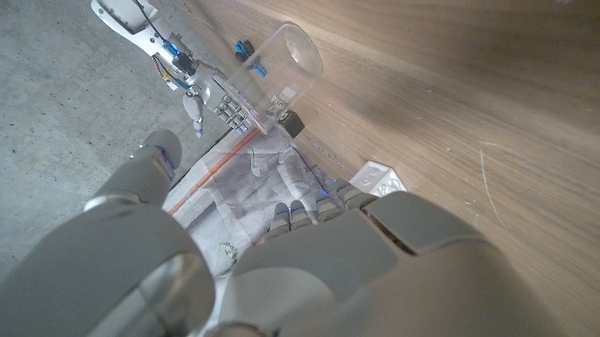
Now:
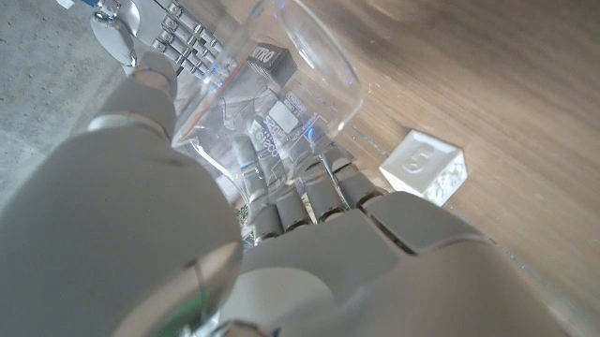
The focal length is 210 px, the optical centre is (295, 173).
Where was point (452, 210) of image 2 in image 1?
hidden
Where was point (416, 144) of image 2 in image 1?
[370, 168]
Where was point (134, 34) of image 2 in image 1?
[204, 104]
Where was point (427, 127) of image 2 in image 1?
[375, 157]
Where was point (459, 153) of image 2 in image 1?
[391, 171]
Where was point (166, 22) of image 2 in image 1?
[224, 98]
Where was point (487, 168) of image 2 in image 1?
[409, 180]
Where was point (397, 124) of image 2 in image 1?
[361, 157]
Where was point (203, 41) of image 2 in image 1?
[245, 109]
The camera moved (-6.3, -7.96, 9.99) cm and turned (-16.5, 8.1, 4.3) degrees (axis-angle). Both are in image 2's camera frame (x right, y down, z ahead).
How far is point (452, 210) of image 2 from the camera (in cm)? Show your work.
Match in image 1: hidden, so can't triangulate
Depth by eye ≈ 34.8 cm
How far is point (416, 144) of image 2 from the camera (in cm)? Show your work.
Match in image 1: (370, 168)
Lens distortion: small
Corrected for the turn = (370, 168) rotated by (16.5, -8.1, -4.3) degrees = (338, 102)
Parallax in x = 338 - 416 = -78 px
Pixels from centre = 338 - 295 = 43 px
Depth = (focal length * move right - pixels from centre * move ahead) / parallax = (210 * (-6.3) - 43 * 9.99) / (-78) = (-1323 - 429.57) / (-78) = -1752.57 / (-78) = 22.5 cm
